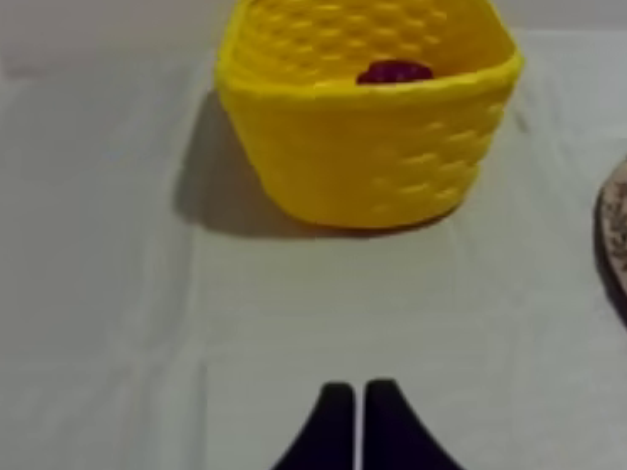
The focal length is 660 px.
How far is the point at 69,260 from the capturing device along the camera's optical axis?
43.9 cm

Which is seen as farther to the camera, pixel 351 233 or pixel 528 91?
pixel 528 91

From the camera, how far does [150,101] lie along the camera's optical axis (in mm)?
599

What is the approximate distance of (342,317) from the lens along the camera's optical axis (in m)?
0.379

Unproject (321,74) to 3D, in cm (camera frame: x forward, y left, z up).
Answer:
(57.6, -0.6, 14.4)

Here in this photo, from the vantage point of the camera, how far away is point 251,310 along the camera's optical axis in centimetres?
38.9

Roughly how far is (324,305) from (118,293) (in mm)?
135

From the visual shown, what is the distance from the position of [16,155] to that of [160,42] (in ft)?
0.686

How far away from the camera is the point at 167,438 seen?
324mm

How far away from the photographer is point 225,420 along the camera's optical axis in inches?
13.00

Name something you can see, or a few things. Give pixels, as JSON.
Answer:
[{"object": "grapes", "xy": [395, 73]}]

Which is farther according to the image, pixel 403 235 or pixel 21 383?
pixel 403 235

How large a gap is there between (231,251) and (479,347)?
0.571 ft

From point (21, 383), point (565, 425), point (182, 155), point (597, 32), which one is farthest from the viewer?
point (597, 32)

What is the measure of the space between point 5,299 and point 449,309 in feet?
0.967

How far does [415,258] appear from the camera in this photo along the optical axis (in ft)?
1.352

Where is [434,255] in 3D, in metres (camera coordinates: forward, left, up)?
(0.412, -0.077, -0.013)

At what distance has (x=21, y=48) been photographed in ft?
2.174
